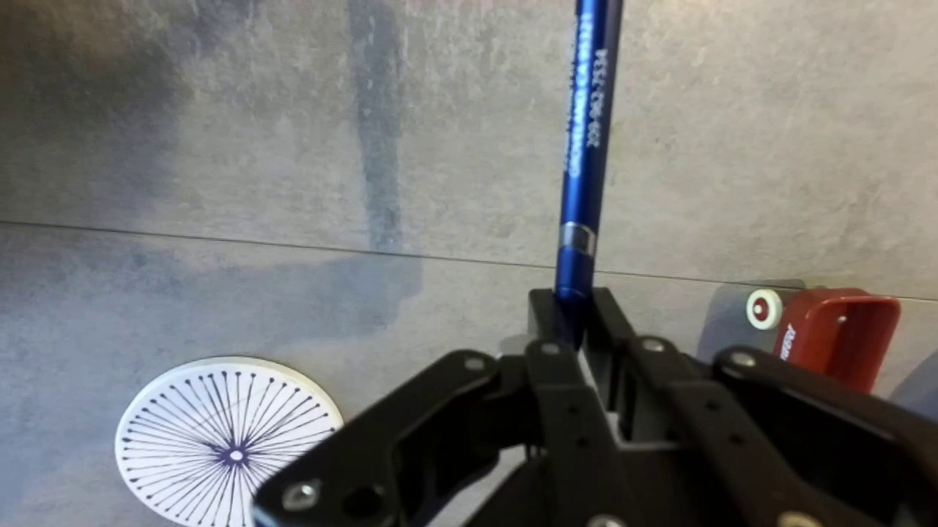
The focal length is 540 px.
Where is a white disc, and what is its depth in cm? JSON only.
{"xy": [763, 304], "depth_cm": 27.8}
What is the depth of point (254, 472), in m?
0.269
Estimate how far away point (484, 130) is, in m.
0.227
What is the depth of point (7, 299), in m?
0.222
